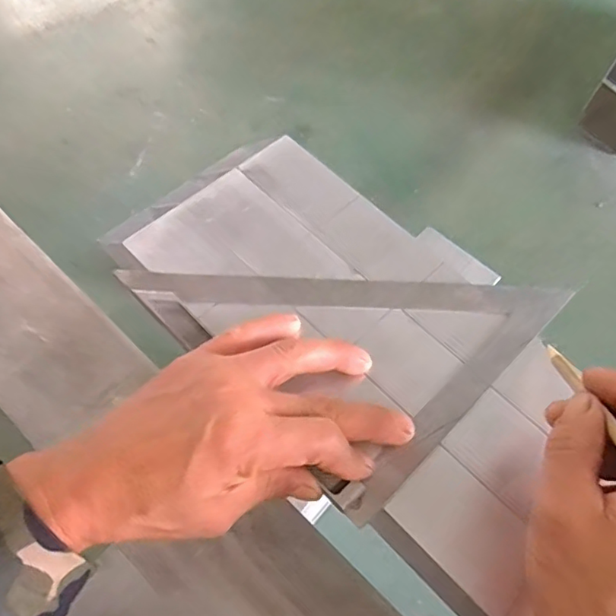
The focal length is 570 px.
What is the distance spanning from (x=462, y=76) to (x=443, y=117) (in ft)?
0.45

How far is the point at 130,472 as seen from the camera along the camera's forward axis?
0.852 ft

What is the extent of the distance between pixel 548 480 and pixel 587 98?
1207 millimetres

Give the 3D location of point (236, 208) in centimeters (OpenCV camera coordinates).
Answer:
(-5.0, -6.9, 39.3)

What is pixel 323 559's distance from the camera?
37.9 centimetres

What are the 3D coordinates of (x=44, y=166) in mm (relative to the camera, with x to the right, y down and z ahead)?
(-486, -262, 1049)

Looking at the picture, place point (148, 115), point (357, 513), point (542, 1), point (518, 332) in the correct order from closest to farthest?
point (357, 513) → point (518, 332) → point (148, 115) → point (542, 1)

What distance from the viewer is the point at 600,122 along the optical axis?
1.17 meters

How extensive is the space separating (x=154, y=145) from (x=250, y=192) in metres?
0.80

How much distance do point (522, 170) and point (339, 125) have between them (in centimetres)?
38.2

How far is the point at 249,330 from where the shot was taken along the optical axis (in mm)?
331

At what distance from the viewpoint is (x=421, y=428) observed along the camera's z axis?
32.9 centimetres

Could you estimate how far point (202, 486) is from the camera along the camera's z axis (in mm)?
259

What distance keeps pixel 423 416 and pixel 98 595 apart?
309 millimetres

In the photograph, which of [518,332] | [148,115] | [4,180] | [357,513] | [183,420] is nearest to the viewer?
[183,420]

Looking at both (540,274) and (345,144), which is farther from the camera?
(345,144)

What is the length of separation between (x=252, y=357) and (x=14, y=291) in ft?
0.84

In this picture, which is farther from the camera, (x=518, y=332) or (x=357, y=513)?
(x=518, y=332)

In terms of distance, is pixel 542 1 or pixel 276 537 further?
pixel 542 1

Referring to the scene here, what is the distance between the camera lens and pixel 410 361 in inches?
13.82

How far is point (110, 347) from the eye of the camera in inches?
17.56

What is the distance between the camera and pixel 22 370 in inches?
17.12

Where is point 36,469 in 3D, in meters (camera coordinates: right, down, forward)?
(-0.127, 0.076, 0.266)
